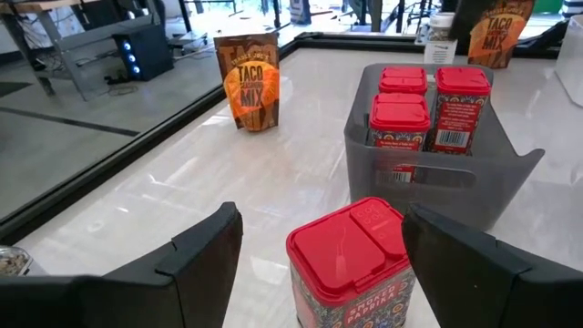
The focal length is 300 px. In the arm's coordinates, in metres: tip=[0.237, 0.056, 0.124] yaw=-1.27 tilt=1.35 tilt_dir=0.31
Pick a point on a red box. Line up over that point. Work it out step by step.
Red box: pixel (353, 260)
Where the gripper would land: (323, 280)
Gap right in the picture ≈ 0.014 m
Gap up in the picture ≈ 0.009 m
Picture right, in the arm's axes = (cos(yaw), sin(yaw)) = (cos(-1.27), sin(-1.27)) = (0.296, -0.955)
Picture up, in the arm's axes = (-sin(yaw), cos(yaw)) = (0.955, 0.296)
Move = gap right × picture right + gap up × picture up = 0.014 × (0.296, -0.955) + 0.009 × (0.955, 0.296) = (0.013, -0.011) m
New position = tip + move = (0.237, 0.056) + (0.013, -0.011) = (0.250, 0.045) m
Length of the move = √(0.013² + (-0.011)²) = 0.017 m
Lined up before the move (within 0.02 m)? 0.017 < 0.02, so yes
